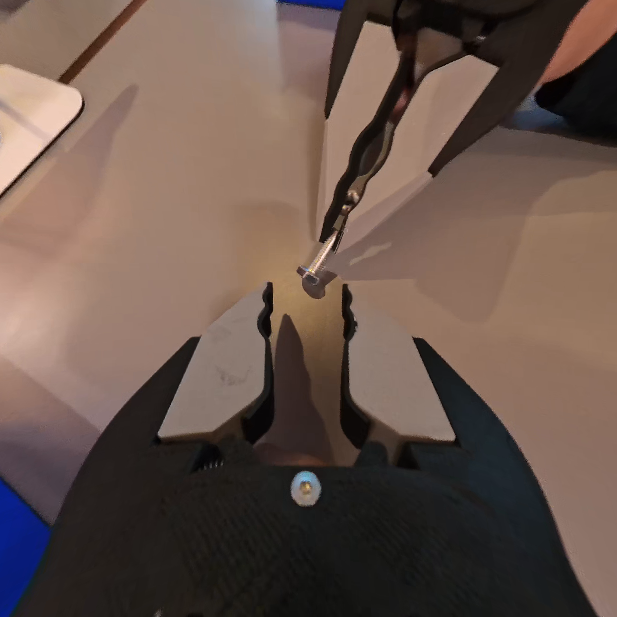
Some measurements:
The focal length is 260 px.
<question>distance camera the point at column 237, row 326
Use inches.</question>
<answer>3.9</answer>
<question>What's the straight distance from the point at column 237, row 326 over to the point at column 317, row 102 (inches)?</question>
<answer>9.3</answer>
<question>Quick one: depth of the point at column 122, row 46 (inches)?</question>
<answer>11.4</answer>
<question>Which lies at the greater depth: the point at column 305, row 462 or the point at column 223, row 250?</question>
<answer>point at column 223, row 250</answer>
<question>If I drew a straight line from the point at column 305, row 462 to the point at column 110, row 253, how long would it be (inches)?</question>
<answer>8.4</answer>
